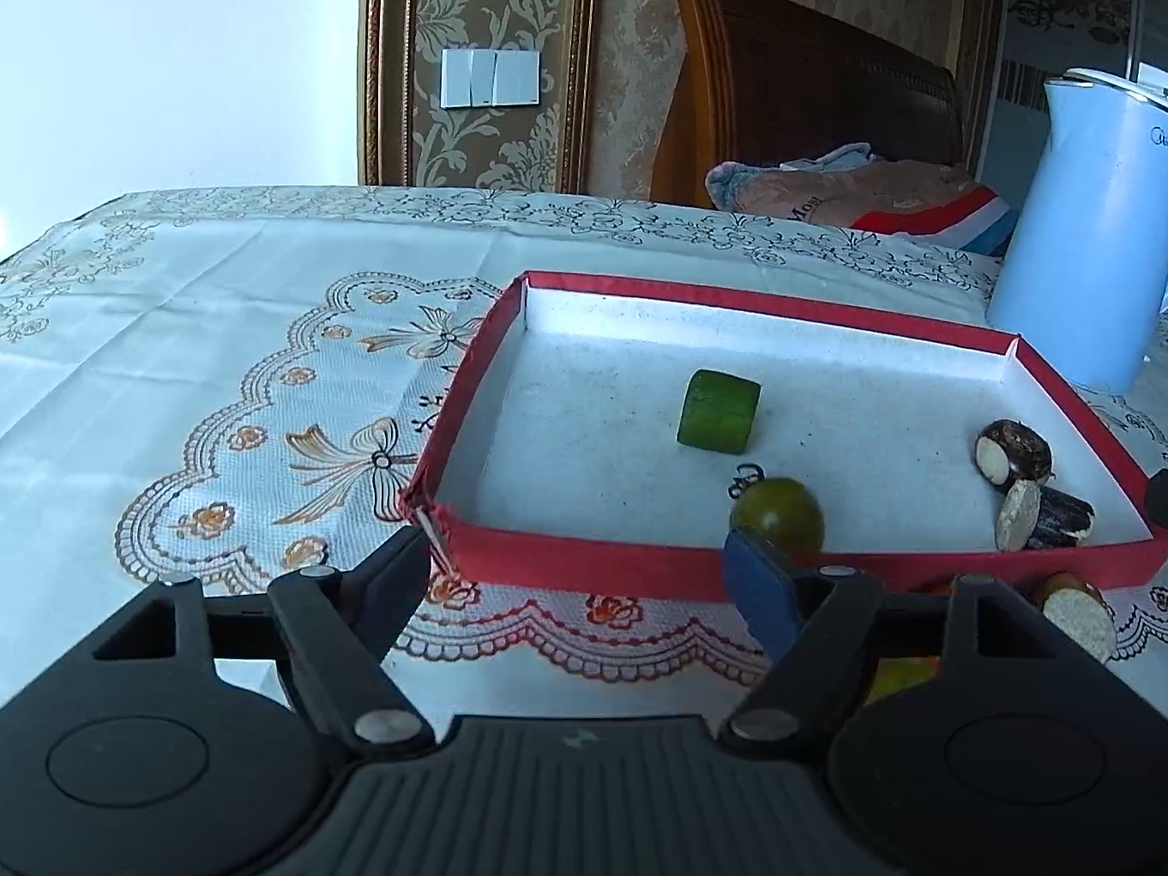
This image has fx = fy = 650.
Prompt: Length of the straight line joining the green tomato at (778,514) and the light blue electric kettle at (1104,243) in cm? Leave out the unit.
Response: 37.8

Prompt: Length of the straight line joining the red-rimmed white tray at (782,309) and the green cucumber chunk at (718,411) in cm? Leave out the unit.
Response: 11.9

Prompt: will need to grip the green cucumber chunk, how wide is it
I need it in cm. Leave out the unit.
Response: 3.0

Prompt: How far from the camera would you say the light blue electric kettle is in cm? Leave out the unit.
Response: 34.1

